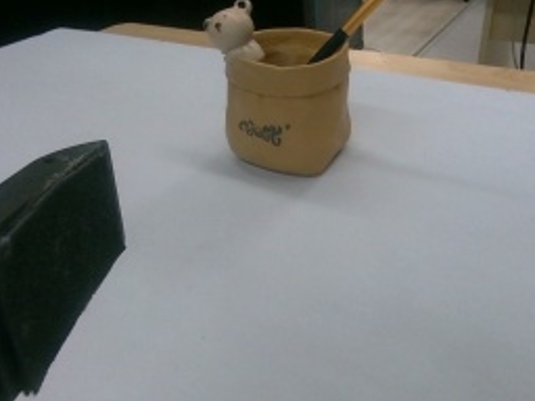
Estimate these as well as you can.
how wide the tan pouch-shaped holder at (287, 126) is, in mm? 74
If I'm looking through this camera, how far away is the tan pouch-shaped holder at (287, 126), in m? 0.276
